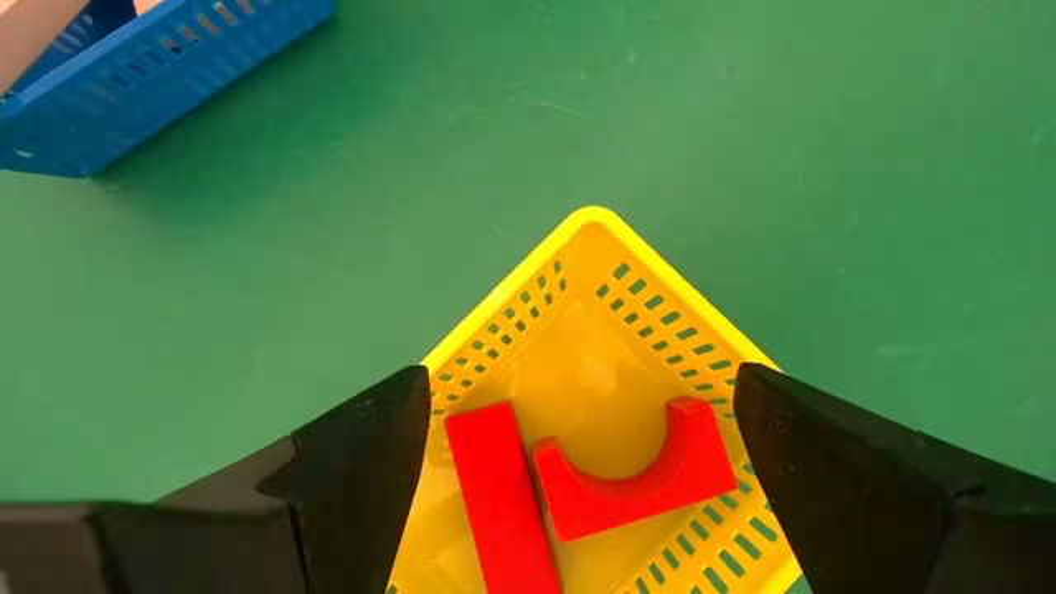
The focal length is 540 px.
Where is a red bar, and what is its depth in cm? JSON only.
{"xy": [518, 568], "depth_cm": 18.4}
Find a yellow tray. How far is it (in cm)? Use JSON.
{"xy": [591, 339], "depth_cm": 20.4}
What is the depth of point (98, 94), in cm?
18.2
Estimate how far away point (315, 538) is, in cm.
6.3
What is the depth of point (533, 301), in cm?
17.3
